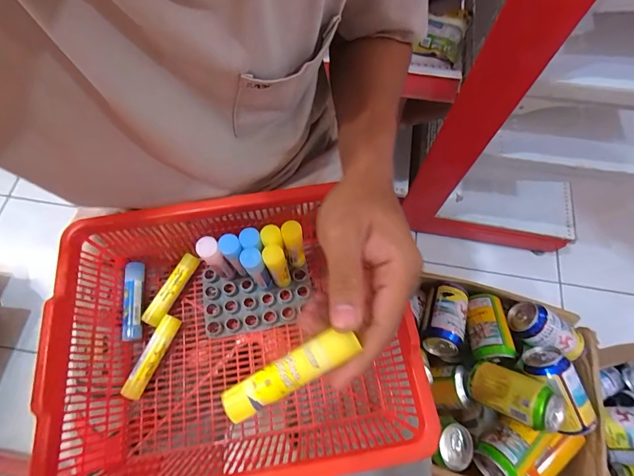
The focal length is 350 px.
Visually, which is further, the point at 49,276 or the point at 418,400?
the point at 49,276

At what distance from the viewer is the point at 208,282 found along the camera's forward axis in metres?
0.375

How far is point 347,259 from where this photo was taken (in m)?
0.198

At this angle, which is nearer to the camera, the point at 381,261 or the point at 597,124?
the point at 381,261

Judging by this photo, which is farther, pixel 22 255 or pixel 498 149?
pixel 22 255

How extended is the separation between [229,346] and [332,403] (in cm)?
11.8

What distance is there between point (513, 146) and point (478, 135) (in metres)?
0.092

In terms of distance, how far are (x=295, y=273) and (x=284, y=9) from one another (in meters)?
0.239

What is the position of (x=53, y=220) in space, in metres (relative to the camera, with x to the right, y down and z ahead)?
(-0.844, -0.054, 1.103)

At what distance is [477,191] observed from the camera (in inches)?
36.69

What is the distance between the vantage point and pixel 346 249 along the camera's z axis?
7.89 inches

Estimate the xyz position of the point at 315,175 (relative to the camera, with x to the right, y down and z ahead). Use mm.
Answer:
(-2, -69, 383)

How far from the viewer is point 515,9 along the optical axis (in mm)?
420

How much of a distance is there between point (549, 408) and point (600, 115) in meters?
0.575

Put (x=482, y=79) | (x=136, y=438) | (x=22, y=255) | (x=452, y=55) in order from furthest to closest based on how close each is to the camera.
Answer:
(x=22, y=255) → (x=452, y=55) → (x=482, y=79) → (x=136, y=438)

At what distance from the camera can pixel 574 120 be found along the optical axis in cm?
70.5

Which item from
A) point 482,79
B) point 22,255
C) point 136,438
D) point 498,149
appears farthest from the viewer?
point 22,255

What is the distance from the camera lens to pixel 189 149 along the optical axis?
0.923 ft

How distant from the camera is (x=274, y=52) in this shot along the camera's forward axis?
0.241m

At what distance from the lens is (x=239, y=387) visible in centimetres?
18.5

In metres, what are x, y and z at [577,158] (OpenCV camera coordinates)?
(0.468, -0.142, 0.621)

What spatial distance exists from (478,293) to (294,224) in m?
0.433

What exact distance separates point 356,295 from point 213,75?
177mm
